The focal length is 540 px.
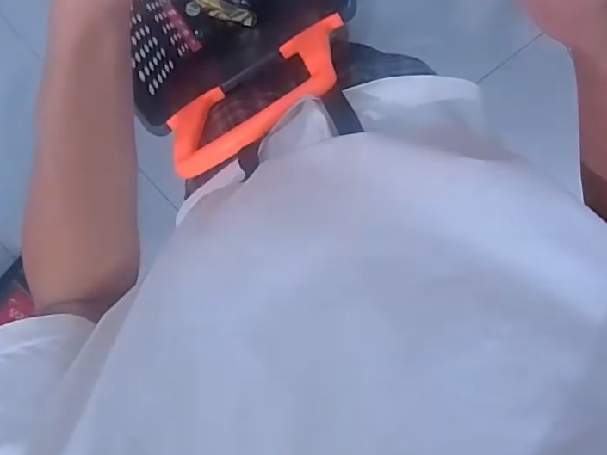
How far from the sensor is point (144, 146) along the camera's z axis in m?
0.778

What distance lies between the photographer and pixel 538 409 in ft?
0.608

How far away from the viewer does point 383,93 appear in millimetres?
519

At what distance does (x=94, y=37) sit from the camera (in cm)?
23.9

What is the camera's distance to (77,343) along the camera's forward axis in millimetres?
287

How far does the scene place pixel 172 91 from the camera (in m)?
0.910

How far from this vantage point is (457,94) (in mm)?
522

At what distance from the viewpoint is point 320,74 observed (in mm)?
597
